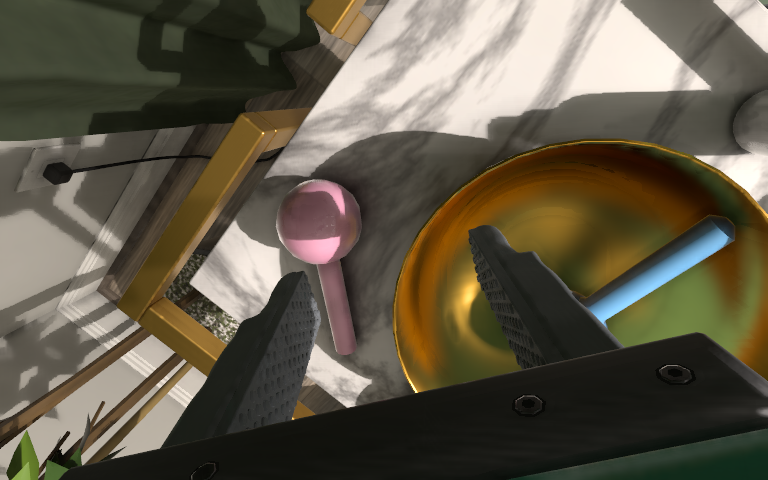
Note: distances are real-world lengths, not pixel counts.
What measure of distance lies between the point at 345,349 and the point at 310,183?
126 mm

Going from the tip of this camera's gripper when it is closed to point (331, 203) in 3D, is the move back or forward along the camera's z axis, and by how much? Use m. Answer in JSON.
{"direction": "forward", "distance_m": 0.077}

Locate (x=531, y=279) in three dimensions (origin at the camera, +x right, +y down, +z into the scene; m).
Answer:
(0.041, 0.011, 0.122)

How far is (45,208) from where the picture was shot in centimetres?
76.0

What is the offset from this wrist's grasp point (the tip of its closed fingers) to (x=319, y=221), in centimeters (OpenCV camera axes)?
(-4.1, -2.6, 7.3)

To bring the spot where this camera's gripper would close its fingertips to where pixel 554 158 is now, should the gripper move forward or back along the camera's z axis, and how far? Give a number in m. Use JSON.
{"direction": "forward", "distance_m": 0.057}

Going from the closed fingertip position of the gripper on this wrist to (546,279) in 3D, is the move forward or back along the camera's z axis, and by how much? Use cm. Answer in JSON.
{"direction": "back", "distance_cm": 6.4}

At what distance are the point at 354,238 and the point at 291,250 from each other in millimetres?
39

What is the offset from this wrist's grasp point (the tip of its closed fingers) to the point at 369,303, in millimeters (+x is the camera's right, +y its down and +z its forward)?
(-14, 32, 141)

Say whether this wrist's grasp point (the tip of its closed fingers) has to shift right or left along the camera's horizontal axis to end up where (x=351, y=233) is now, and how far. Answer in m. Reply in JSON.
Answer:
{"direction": "left", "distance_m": 0.023}

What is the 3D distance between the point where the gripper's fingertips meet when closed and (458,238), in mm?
110

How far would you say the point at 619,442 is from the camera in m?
0.055

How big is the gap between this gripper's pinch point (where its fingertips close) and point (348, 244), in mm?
93

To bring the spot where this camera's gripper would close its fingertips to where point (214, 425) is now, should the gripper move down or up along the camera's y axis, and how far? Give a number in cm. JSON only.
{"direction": "down", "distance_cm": 2.6}

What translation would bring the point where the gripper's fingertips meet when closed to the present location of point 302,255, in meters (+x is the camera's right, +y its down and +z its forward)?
(-0.053, -0.006, 0.085)

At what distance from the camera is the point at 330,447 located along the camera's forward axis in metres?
0.067

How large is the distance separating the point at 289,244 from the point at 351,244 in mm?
38

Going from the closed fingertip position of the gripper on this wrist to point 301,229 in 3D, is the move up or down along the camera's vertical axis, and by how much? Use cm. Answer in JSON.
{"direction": "up", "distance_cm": 2.1}

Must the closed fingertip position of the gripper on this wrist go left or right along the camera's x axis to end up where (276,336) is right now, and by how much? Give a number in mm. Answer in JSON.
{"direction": "left", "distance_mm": 36}

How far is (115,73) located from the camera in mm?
434
